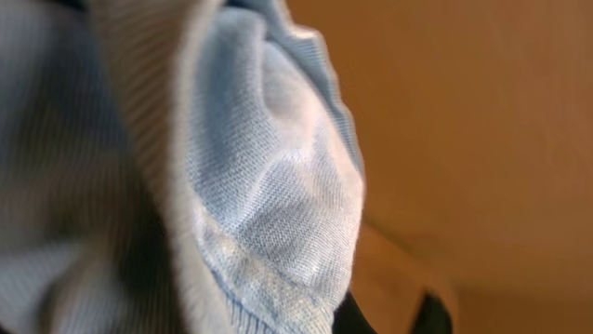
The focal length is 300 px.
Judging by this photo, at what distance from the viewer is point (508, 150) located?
37.2 cm

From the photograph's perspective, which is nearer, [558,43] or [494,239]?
[558,43]

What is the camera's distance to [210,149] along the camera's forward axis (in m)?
0.080

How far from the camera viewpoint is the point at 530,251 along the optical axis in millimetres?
631

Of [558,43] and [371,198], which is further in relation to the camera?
[371,198]

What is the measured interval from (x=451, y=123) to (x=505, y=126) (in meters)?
0.056

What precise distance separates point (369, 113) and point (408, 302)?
656 millimetres

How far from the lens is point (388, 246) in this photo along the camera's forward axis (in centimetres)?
78.5

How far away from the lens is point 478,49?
259 mm

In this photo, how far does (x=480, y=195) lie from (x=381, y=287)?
355 millimetres

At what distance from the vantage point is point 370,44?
0.284 metres

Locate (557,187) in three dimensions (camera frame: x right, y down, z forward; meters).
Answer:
(0.364, 0.029, 0.417)

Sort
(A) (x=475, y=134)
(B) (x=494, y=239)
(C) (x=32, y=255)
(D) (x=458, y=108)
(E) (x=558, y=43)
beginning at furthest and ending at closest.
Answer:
(B) (x=494, y=239), (A) (x=475, y=134), (D) (x=458, y=108), (E) (x=558, y=43), (C) (x=32, y=255)

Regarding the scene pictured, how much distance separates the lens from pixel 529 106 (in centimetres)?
30.1

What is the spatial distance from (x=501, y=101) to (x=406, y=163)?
0.165 meters

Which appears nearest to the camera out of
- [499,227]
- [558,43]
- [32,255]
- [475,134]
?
[32,255]

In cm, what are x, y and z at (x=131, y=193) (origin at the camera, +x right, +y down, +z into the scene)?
(-4.4, 0.7, 8.1)

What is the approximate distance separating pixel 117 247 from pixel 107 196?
1.4cm

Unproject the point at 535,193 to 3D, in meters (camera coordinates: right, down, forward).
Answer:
(0.357, 0.039, 0.444)

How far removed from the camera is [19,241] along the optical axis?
73mm

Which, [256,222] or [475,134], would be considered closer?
[256,222]

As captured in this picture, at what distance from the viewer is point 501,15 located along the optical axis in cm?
22.9

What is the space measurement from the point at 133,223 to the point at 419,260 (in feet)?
3.138
